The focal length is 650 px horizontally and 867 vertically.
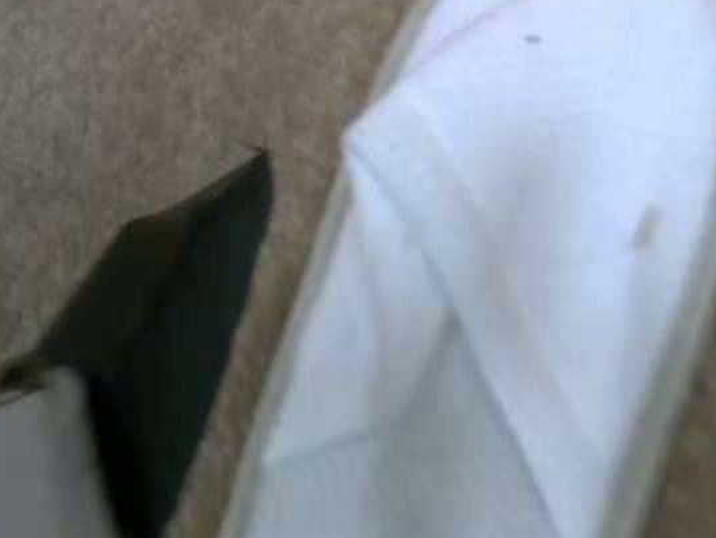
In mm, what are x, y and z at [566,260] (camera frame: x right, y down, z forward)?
(50, -1, 150)

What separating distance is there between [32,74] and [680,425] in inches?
9.07

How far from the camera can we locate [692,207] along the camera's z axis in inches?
5.82

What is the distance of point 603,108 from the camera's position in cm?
15.9

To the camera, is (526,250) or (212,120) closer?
(526,250)

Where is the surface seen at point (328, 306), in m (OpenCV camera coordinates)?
(-0.007, 0.007, 0.165)

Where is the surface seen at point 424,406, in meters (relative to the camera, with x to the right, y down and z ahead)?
(0.015, 0.023, 0.148)

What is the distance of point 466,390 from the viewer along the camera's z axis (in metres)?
0.146

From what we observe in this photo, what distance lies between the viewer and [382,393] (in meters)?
0.153

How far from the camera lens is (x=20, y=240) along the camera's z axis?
0.716 feet

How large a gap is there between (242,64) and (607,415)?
0.149m

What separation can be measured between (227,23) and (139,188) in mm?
55

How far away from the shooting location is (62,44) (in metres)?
0.250

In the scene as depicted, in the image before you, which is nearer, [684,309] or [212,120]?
[684,309]

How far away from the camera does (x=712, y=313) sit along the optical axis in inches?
5.99

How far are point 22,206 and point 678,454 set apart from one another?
202mm

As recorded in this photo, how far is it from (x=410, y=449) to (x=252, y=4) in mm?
143

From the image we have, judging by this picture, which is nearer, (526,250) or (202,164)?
(526,250)

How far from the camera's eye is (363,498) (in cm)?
14.8

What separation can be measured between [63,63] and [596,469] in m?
0.209

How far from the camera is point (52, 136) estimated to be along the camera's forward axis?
233mm
